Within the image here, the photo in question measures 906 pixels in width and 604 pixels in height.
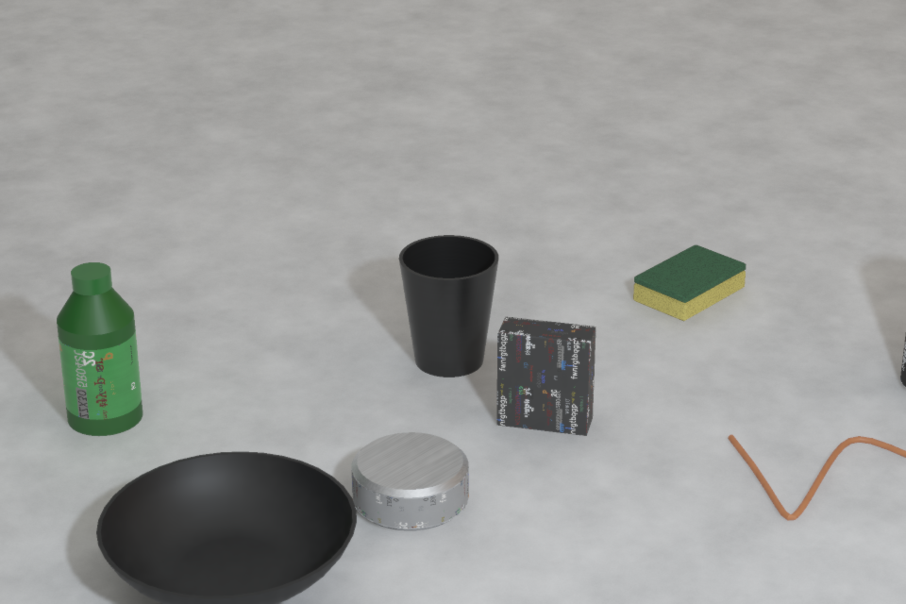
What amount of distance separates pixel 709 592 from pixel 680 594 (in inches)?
0.77

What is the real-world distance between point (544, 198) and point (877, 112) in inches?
16.53

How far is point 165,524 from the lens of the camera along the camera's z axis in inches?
54.96

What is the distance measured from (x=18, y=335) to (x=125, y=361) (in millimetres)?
199

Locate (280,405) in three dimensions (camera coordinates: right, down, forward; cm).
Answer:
(-13.7, 8.2, 156.6)

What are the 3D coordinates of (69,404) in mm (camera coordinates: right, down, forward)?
(-296, 79, 1525)

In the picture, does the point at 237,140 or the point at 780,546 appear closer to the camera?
the point at 780,546

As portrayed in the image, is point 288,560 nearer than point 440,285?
Yes

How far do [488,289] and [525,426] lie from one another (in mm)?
118

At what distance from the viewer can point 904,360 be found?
1.575 meters

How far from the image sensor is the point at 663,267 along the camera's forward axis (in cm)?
172.3

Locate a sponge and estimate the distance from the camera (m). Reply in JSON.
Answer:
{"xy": [689, 282], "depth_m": 1.698}

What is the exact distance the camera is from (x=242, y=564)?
4.493ft

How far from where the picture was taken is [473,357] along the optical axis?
1.601 meters

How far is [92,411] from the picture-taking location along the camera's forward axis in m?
1.516

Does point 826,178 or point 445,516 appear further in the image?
point 826,178

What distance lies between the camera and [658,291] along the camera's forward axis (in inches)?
66.66

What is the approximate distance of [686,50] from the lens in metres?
2.258

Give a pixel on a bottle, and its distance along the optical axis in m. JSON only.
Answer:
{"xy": [99, 355], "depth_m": 1.493}
